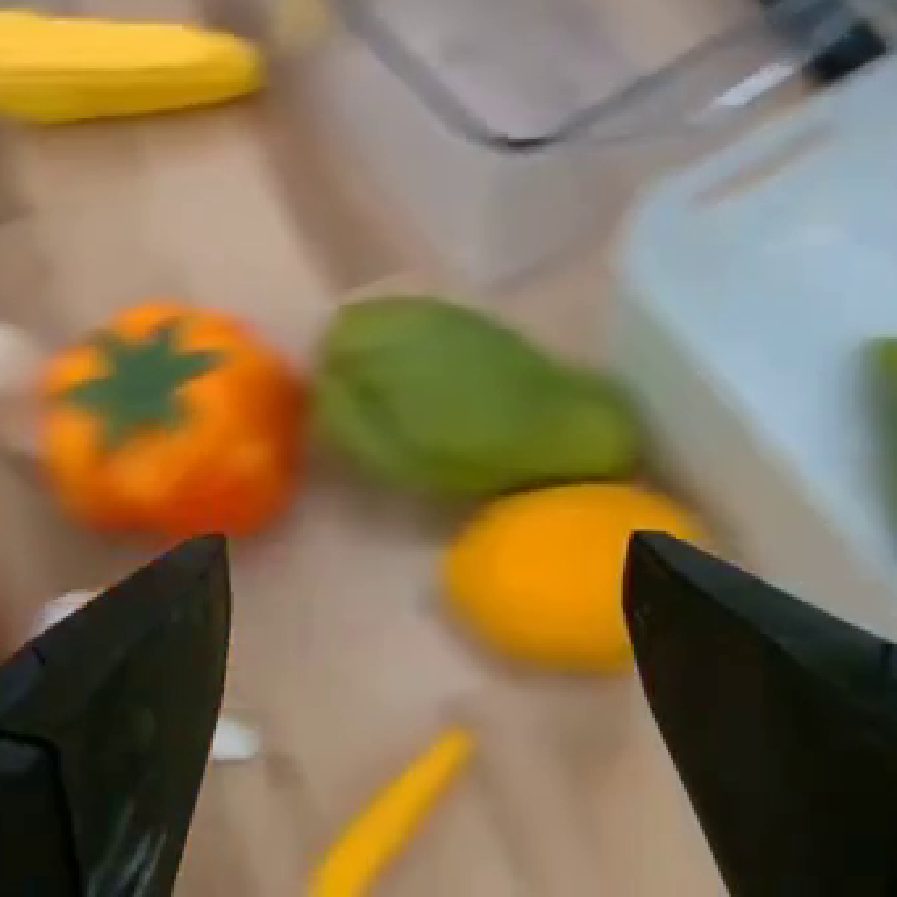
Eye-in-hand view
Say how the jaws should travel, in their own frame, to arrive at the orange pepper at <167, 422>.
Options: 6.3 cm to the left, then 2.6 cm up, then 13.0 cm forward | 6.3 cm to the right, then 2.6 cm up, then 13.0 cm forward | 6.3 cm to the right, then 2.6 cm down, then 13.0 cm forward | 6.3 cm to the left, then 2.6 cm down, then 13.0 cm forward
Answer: 6.3 cm to the left, then 2.6 cm down, then 13.0 cm forward
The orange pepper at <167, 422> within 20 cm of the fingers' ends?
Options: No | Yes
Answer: Yes
